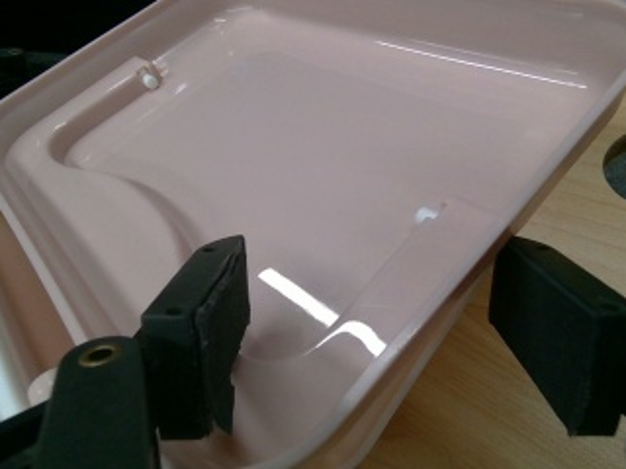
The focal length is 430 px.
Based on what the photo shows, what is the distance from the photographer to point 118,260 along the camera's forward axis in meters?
0.165

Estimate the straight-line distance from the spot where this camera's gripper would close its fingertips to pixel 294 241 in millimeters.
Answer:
50

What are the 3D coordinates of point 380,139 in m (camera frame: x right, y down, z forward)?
(0.028, -0.039, 0.173)

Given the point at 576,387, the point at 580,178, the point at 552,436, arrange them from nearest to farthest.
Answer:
the point at 576,387, the point at 552,436, the point at 580,178

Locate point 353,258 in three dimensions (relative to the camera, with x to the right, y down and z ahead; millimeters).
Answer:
(14, 8, 141)

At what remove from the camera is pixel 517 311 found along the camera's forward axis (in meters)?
0.086

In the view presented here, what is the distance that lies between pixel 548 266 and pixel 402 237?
6.4 cm

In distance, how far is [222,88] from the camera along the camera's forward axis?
21.4cm

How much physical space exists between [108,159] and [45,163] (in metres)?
0.027

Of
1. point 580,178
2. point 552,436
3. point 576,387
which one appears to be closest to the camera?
point 576,387

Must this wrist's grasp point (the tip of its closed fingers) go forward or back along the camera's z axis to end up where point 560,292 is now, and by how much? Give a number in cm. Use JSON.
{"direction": "back", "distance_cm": 3.9}

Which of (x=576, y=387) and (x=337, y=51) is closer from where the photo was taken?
(x=576, y=387)

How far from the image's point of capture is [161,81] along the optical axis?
22.2 cm

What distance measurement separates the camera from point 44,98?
0.678ft

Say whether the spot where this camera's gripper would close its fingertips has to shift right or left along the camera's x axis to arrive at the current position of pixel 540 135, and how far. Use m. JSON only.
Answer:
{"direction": "right", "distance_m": 0.067}

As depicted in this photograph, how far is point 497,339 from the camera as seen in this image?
0.569ft

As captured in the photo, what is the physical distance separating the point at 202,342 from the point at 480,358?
13.9cm

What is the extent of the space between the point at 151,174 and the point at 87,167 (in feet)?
0.119

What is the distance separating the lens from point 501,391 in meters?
0.163

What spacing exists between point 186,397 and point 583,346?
0.066 meters

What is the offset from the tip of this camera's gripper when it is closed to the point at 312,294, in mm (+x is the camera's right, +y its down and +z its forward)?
(-15, 13, 24)

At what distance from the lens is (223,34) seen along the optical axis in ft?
0.770

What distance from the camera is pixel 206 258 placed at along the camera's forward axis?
8.8cm

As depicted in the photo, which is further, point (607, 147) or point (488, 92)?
point (607, 147)

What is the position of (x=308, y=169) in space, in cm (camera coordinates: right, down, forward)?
(-0.2, -2.7, 17.5)

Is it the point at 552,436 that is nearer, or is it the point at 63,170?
the point at 552,436

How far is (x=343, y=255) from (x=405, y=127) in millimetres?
65
